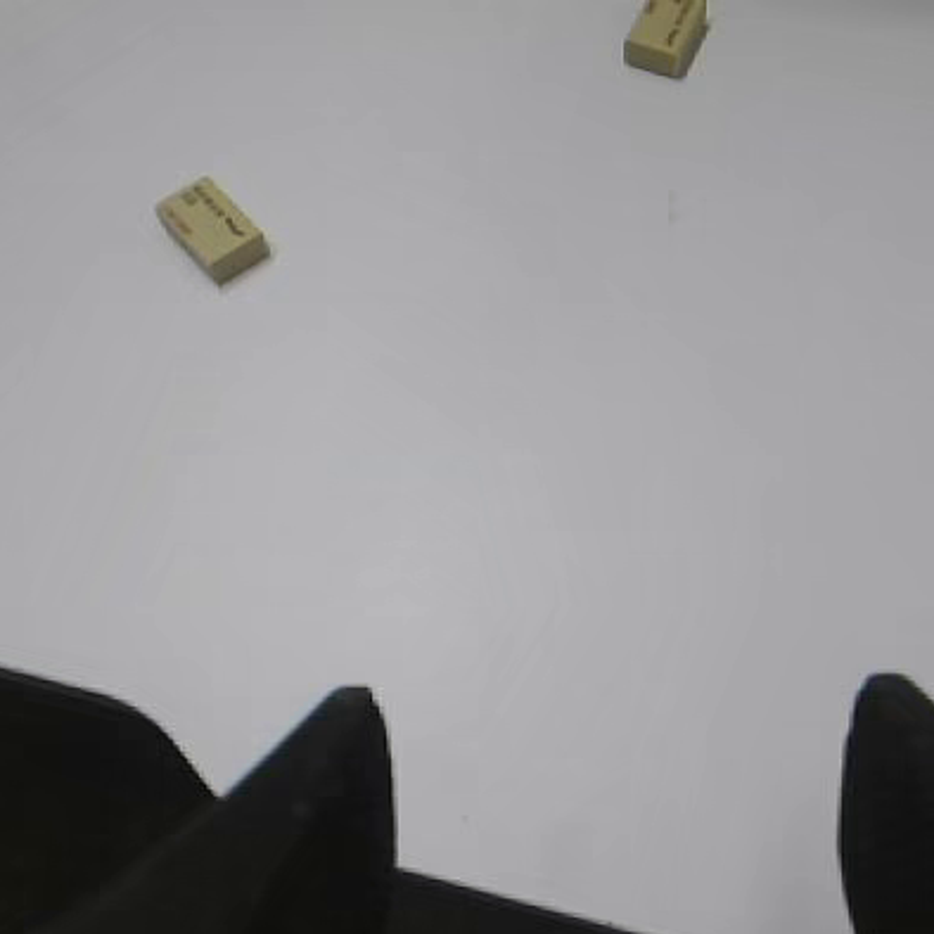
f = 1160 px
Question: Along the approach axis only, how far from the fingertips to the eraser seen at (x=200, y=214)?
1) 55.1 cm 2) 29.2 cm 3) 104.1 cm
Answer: 2

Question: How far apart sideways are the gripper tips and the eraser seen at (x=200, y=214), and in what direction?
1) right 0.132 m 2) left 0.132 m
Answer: 2

